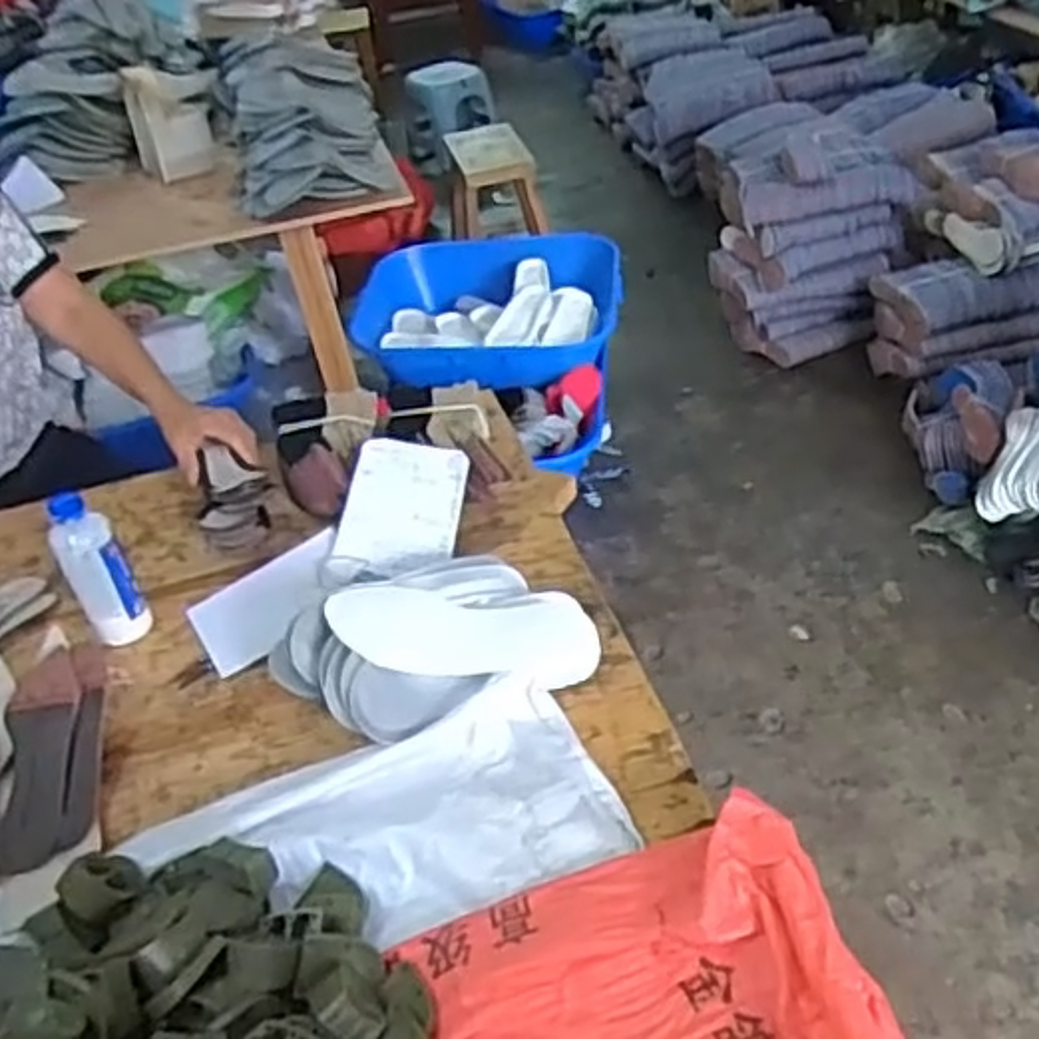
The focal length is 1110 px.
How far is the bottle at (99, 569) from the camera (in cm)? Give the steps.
Opposite edges: (60, 494), (134, 643)
Actual span ≈ 17.0 cm
Apparent span = √((134 − 60)² + (643 − 494)²) = 166 px
Depth = focal length × actual span / apparent span = 1110 × 17.0 / 166 = 113.7 cm
